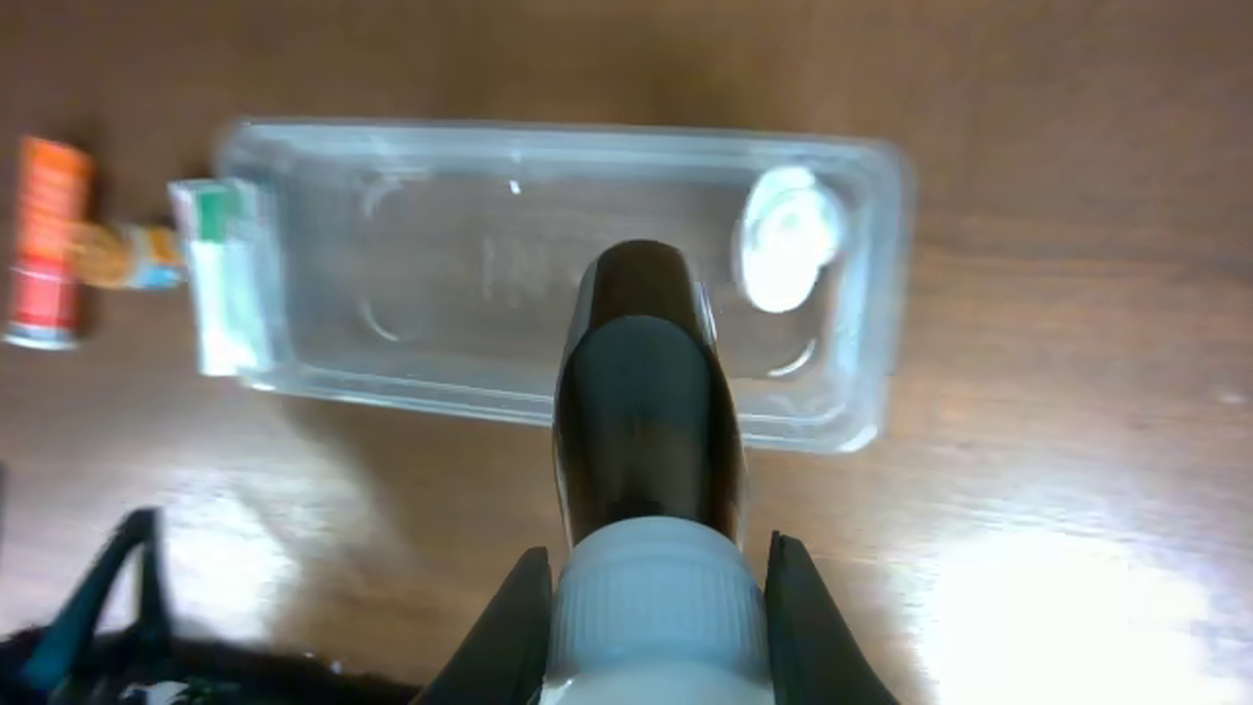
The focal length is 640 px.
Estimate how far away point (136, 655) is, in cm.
31.1
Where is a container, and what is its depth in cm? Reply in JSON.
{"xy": [419, 232], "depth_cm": 40.1}
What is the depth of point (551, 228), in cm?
38.5
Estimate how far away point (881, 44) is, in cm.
33.9
